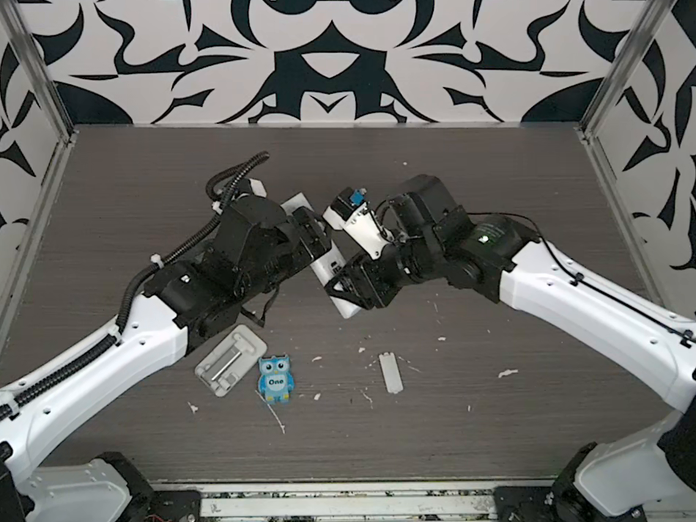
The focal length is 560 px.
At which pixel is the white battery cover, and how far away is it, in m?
(230, 361), 0.877 m
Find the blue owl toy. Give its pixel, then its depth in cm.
(276, 380), 85.7 cm
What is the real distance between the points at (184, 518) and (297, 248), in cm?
40.5
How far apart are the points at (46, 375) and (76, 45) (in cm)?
82.4
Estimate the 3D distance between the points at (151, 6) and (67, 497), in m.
0.812
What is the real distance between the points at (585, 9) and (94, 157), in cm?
106.0
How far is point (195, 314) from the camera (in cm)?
53.5
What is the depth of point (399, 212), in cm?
63.7
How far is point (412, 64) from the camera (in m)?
1.159
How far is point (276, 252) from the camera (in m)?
0.671
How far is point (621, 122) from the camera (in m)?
1.175
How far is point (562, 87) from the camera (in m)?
1.200
